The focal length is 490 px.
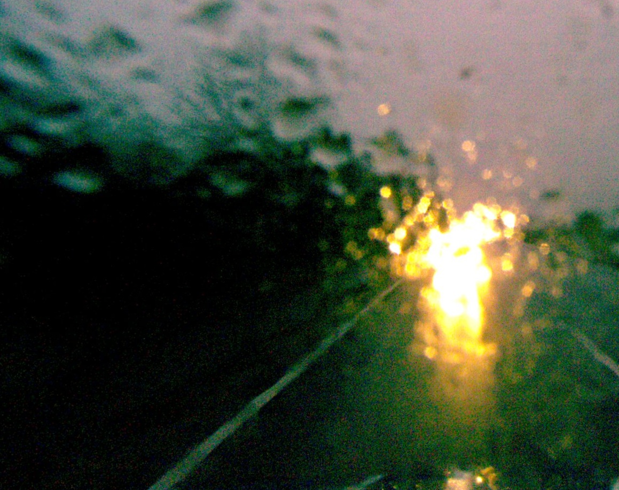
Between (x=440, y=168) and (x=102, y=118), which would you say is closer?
(x=102, y=118)

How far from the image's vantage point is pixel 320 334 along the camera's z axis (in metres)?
8.53

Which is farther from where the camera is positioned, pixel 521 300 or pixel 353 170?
pixel 353 170

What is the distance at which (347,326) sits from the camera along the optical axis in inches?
335

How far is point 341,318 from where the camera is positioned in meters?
9.76

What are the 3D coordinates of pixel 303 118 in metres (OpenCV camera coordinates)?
(-0.20, -7.39, 29.87)

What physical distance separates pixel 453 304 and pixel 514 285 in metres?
2.88

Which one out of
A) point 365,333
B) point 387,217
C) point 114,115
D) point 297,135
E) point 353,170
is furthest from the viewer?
point 387,217

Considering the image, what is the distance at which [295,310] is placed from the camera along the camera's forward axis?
1182cm

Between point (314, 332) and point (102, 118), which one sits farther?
point (102, 118)

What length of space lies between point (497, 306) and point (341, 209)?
22190 mm

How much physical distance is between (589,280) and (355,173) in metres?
22.6

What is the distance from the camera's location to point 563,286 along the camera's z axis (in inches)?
433

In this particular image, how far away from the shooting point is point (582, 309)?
7996 mm

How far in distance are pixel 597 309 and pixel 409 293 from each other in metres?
5.01

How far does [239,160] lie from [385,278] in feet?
22.5

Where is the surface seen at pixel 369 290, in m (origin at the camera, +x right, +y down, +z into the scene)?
(1.62, 1.23, 13.28)

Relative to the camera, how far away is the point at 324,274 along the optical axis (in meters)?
20.2

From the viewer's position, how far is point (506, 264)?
17441mm

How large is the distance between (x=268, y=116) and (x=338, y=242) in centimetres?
1019

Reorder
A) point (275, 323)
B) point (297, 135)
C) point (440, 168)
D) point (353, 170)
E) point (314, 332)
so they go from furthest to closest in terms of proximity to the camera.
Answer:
point (440, 168)
point (353, 170)
point (297, 135)
point (275, 323)
point (314, 332)

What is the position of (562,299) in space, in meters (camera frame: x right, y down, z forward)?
(5.12, 1.18, 9.12)

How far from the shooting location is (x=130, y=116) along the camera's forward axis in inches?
460
